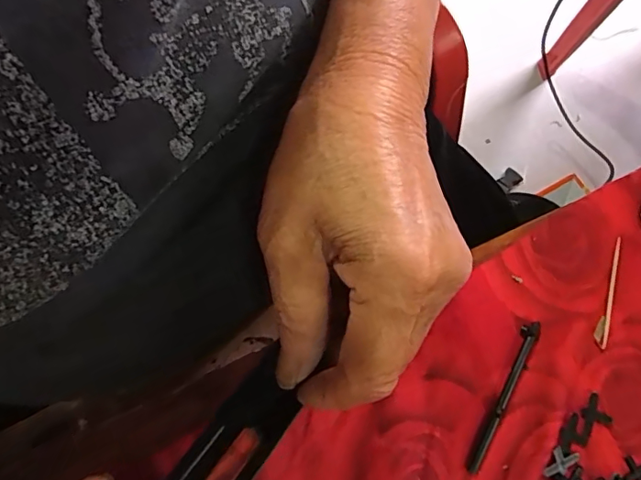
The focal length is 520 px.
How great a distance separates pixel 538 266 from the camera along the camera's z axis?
0.27 m

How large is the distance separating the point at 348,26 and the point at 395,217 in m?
0.08

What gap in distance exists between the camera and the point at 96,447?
10.43 inches

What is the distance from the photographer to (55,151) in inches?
6.82

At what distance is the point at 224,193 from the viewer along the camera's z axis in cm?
23.0

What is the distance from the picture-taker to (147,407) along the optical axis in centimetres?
27.6

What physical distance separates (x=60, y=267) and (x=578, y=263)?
0.24 meters

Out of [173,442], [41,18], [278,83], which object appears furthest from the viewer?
[173,442]

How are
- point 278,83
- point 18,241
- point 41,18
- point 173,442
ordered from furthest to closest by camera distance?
point 173,442
point 278,83
point 18,241
point 41,18

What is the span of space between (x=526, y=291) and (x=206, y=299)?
0.17m

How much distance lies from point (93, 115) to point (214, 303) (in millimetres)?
112

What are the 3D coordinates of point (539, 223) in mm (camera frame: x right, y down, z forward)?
(123, -9, 276)

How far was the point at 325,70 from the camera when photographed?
19.4cm

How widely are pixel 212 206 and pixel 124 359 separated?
10.1 centimetres

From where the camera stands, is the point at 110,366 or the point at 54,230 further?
the point at 110,366

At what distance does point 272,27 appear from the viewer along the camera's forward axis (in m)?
0.20

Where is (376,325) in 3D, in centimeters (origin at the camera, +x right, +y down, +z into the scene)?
(1.9, 2.9, 17.1)

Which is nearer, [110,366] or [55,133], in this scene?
[55,133]

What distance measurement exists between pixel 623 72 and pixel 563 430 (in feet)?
2.78

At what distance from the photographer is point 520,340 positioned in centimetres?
25.9

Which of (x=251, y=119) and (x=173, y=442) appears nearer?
(x=251, y=119)

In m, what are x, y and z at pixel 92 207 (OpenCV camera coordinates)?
(-0.079, -0.012, 0.192)

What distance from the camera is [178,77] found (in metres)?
0.19
